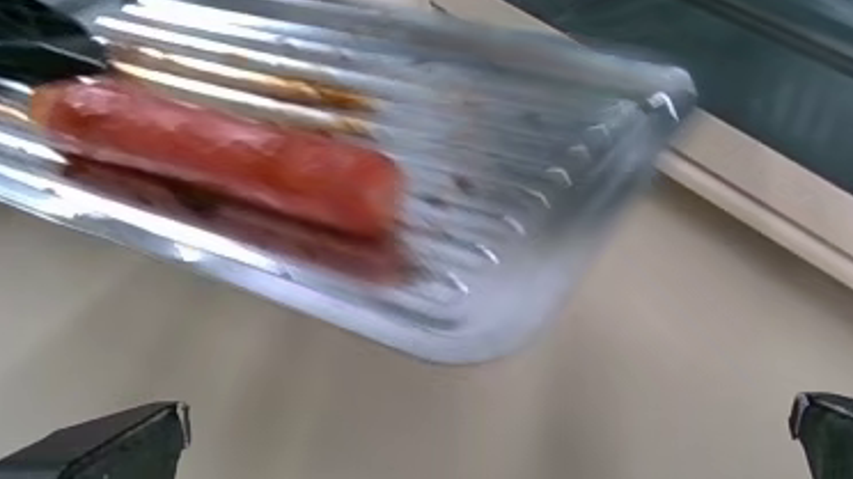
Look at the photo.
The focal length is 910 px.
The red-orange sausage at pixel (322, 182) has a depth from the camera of 189 mm.
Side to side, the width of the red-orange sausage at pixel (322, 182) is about 18 mm.
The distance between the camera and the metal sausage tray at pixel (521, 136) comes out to 219 mm.
